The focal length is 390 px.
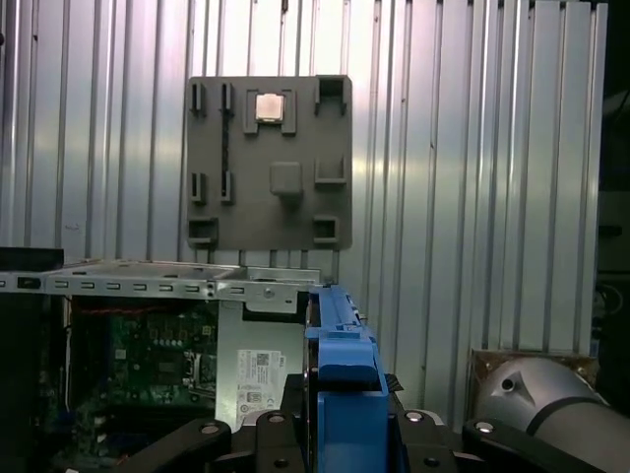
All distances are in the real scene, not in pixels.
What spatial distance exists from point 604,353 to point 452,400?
3.779 ft

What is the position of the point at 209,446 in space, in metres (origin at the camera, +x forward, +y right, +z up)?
(0.100, -0.027, -0.053)

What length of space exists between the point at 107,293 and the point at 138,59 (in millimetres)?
331

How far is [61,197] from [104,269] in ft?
0.596

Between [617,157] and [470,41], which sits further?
[617,157]

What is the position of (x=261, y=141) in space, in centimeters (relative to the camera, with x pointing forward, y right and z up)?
(48.9, -6.5, 12.6)

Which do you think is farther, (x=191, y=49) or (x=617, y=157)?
(x=617, y=157)

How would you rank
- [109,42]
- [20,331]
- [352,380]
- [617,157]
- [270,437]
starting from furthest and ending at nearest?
[617,157], [109,42], [20,331], [352,380], [270,437]

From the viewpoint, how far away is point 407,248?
50.0cm

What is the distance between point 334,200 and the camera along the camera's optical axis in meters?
0.491

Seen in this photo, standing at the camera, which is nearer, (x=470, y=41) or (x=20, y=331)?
(x=20, y=331)

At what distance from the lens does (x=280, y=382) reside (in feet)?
1.121

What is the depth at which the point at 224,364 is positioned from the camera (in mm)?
342

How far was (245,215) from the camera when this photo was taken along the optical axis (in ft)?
1.610

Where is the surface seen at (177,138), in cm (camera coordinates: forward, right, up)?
(49.7, -17.4, 13.3)

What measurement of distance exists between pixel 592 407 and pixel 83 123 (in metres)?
0.666

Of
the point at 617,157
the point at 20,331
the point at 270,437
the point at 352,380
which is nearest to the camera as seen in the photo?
the point at 270,437

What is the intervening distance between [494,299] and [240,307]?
0.339 meters

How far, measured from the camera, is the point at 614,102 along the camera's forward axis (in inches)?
46.81

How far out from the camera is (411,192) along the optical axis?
0.500 metres

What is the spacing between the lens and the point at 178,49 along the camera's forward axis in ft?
1.632

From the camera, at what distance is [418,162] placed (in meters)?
0.500

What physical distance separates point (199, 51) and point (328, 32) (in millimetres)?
168
